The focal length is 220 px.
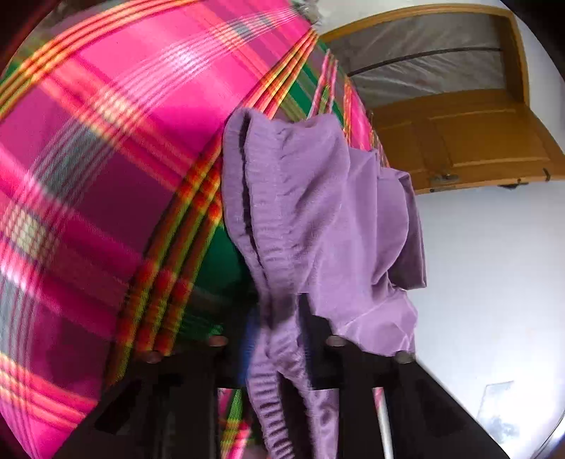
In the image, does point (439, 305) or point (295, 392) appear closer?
point (295, 392)

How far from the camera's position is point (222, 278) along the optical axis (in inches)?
4.41

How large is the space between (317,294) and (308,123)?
0.437ft

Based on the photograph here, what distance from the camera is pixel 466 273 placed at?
0.840 meters

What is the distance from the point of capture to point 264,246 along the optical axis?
12.2 centimetres

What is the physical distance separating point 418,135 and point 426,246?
0.733 meters

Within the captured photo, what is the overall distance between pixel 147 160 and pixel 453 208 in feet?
4.774

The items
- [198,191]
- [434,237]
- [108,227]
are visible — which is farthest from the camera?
[434,237]

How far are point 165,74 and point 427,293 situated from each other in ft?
4.174

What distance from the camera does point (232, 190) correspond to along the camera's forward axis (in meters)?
0.118

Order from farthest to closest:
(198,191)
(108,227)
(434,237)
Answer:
(434,237) > (198,191) > (108,227)

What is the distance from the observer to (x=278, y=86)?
0.551ft

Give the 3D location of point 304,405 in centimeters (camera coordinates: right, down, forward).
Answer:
(1.6, 11.3, 11.8)

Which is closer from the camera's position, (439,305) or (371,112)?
(439,305)

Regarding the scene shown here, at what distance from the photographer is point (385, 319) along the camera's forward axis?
257mm

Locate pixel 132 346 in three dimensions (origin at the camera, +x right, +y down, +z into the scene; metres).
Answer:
(-0.064, 0.045, 0.070)

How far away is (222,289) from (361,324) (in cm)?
17.7

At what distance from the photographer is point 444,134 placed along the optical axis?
0.970 meters

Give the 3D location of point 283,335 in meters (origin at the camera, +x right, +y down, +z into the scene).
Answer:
(0.001, 0.055, 0.119)

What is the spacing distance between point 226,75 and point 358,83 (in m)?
1.830

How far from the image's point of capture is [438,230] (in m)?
1.039

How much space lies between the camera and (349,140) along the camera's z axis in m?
0.287

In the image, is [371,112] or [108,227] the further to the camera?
[371,112]
